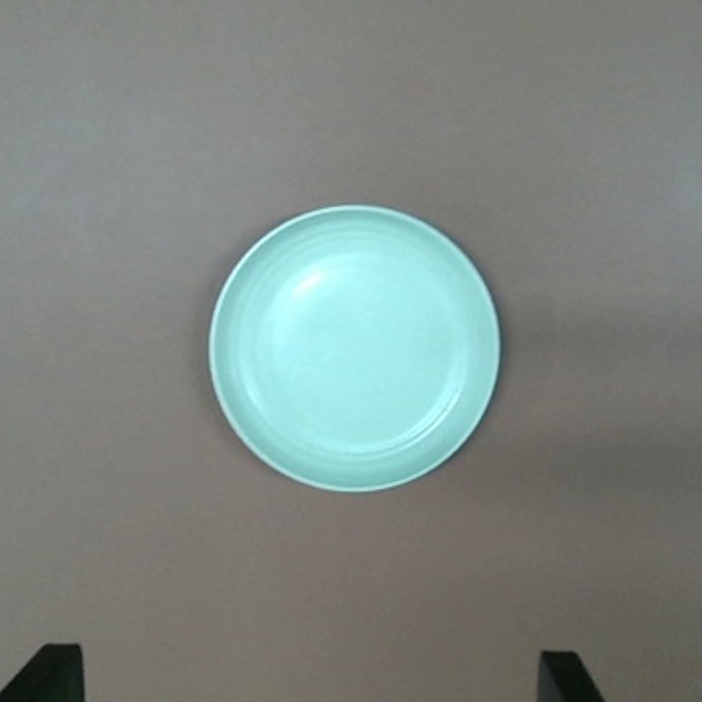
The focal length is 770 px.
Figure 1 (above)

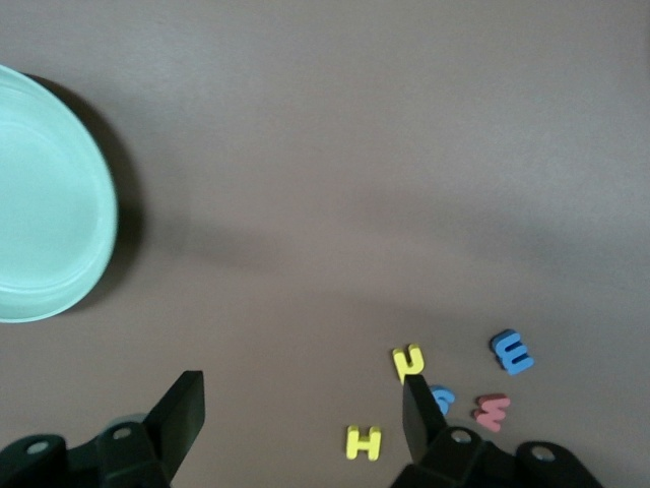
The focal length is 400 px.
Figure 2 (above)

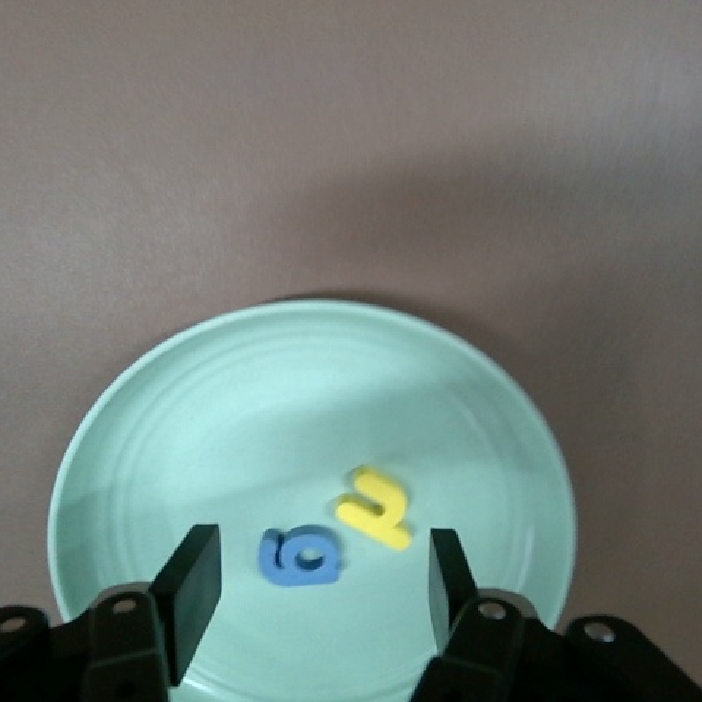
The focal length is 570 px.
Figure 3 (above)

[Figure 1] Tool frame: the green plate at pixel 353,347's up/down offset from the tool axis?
Up 2.5 inches.
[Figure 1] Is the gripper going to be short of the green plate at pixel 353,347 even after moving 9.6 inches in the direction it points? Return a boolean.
True
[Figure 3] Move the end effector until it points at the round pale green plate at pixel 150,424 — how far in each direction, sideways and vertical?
Left 2.8 inches and up 1.2 inches.
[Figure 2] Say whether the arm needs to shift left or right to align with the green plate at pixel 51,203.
Left.
